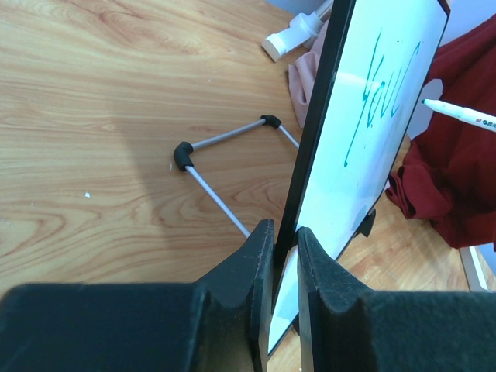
1. Where is the whiteboard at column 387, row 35 left-right relative to the gripper fingers, and how far, in m? No need to be exact.
right: 0.04
2. Which way should the end effector shift to line up with the white marker at column 466, row 115, left or right?
right
3. Estimate the distance between the camera and the white marker at column 466, row 115. In m, please. No need to be exact. Just the number.
0.25
4. Tool tip moves 0.1m along its heading. Still short of the whiteboard afterwards? Return a boolean.
False
